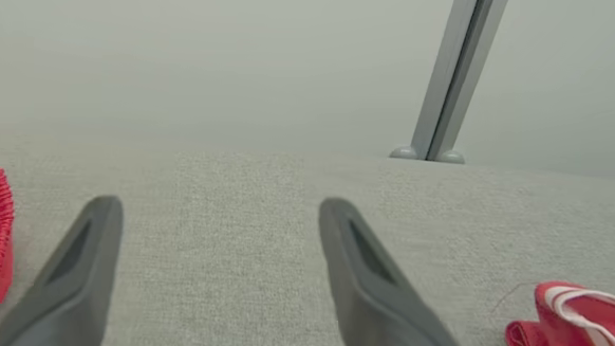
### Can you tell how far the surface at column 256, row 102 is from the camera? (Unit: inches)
28.7

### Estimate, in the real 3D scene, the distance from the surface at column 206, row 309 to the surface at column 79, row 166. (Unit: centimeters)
17.8

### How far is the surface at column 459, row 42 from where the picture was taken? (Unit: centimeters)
72.1

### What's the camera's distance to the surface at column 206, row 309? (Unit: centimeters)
25.8

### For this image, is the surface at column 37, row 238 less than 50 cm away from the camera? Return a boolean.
true

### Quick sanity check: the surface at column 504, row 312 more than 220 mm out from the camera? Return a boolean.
true

